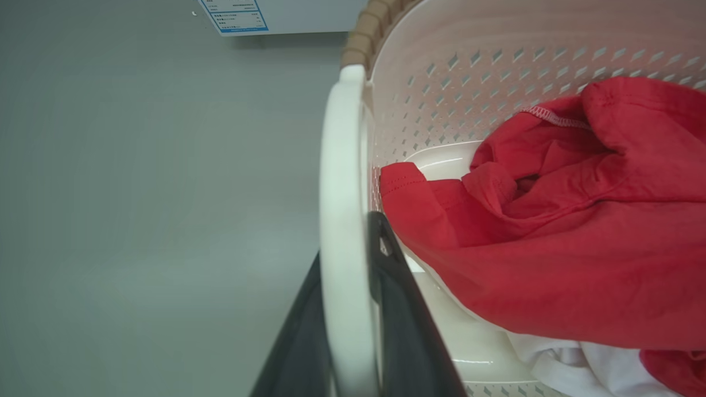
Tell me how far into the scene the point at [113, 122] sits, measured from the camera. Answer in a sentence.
It's 378mm away.
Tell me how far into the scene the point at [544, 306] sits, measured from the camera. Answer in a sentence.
It's 136mm away.
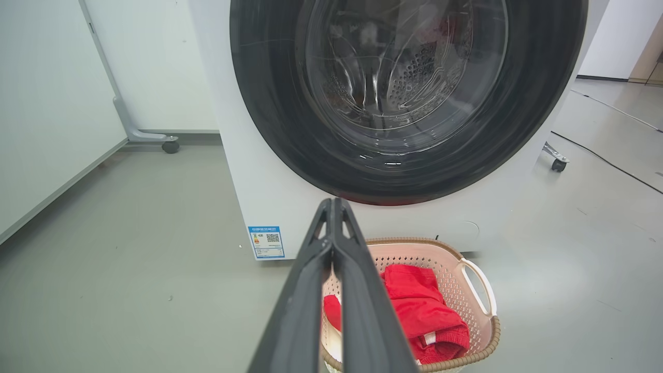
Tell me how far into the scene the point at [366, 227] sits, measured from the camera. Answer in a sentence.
It's 550mm away.
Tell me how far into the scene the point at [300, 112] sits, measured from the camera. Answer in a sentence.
It's 406mm away.
